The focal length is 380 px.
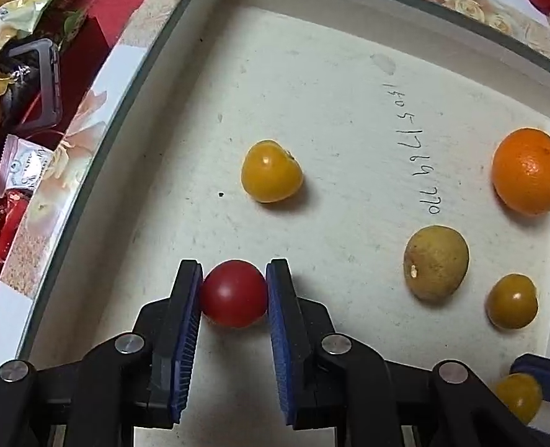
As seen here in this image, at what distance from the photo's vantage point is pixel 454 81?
171 millimetres

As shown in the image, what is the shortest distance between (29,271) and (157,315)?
0.08m

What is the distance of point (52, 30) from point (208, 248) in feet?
0.99

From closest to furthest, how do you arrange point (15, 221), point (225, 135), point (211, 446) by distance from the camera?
point (211, 446) < point (225, 135) < point (15, 221)

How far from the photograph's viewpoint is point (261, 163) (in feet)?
0.42

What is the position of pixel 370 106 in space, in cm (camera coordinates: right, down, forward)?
(4.3, -5.1, 16.1)

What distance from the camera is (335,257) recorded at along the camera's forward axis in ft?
0.47

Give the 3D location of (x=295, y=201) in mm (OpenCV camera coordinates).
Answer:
(8, -8, 147)

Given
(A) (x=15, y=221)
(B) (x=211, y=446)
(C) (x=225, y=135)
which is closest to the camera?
(B) (x=211, y=446)

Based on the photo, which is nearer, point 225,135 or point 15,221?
point 225,135

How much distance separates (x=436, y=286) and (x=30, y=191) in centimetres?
30.3

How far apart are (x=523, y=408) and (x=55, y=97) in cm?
37.3

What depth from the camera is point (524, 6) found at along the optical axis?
0.20m

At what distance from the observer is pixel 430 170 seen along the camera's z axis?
0.16m

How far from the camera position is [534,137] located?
13.4 centimetres

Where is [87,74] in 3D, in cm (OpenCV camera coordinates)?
(-18.3, -14.3, 32.1)

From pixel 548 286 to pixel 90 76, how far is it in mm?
400

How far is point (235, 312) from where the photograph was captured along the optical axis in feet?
0.37

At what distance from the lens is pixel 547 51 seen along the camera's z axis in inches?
7.55

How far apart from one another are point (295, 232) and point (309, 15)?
108 millimetres

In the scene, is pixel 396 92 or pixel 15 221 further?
pixel 15 221

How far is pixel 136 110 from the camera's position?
0.12 meters

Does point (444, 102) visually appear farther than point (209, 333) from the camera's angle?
Yes
